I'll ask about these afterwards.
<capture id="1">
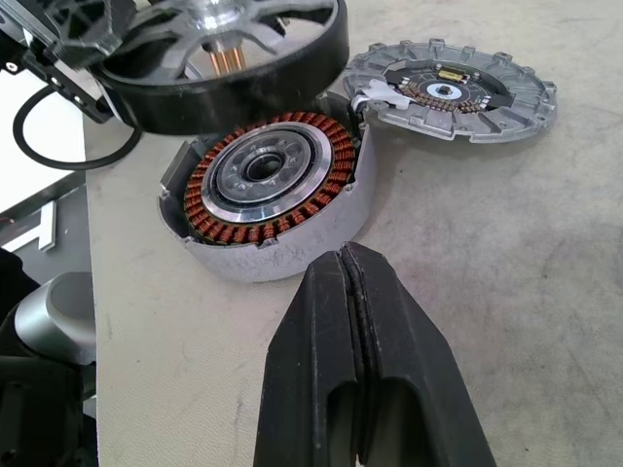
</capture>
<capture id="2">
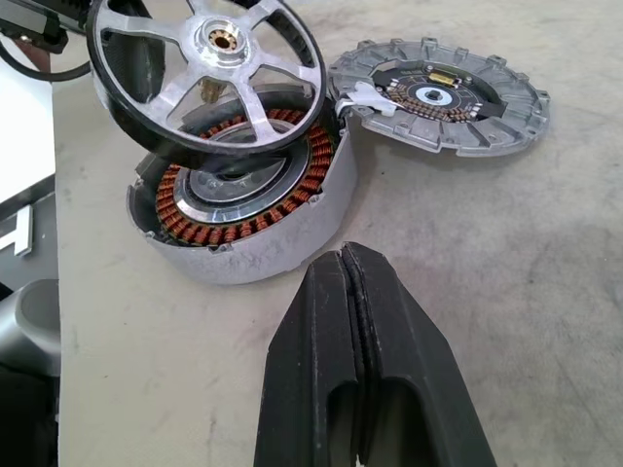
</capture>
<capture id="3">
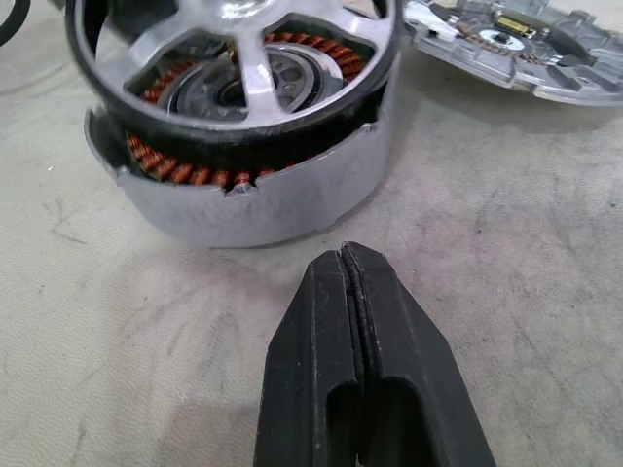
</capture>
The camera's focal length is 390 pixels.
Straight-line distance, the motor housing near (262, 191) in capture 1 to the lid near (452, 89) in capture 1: 9 centimetres.
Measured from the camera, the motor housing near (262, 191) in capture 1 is 14 centimetres away.
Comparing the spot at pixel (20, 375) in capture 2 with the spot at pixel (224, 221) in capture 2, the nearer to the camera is the spot at pixel (224, 221) in capture 2.
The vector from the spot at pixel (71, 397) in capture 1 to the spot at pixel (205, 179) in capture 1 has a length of 24 centimetres.
